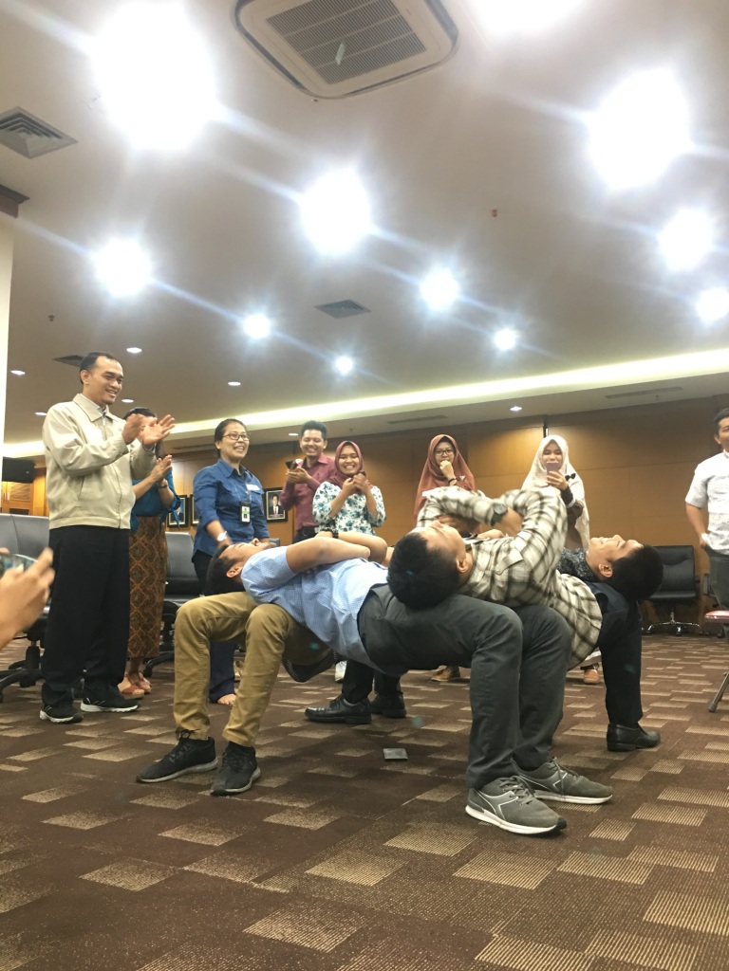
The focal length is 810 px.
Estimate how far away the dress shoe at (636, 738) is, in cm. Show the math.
Edge pixels: (606, 738), (660, 740)
Physical span across the view ≈ 19.5 cm
Span in the image = sqrt((660 - 606)^2 + (740 - 738)^2) = 54 px
Depth = focal length * physical span / span in the image = 810 * 19.5 / 54 = 292.5 cm
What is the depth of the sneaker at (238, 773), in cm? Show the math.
Edge pixels: (231, 742), (231, 796)
Physical span across the view ≈ 16.6 cm
Span in the image = 796 - 742 = 54 px
Depth = focal length * physical span / span in the image = 810 * 16.6 / 54 = 249.0 cm
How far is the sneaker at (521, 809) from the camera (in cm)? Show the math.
Edge pixels: (469, 789), (564, 827)
Physical span across the view ≈ 25.3 cm
Span in the image = sqrt((564 - 469)^2 + (827 - 789)^2) = 102 px
Depth = focal length * physical span / span in the image = 810 * 25.3 / 102 = 200.9 cm
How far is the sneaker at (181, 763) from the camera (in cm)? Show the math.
Edge pixels: (136, 779), (216, 758)
Physical span across the view ≈ 26.0 cm
Span in the image = sqrt((216 - 136)^2 + (779 - 758)^2) = 83 px
Depth = focal length * physical span / span in the image = 810 * 26.0 / 83 = 253.7 cm
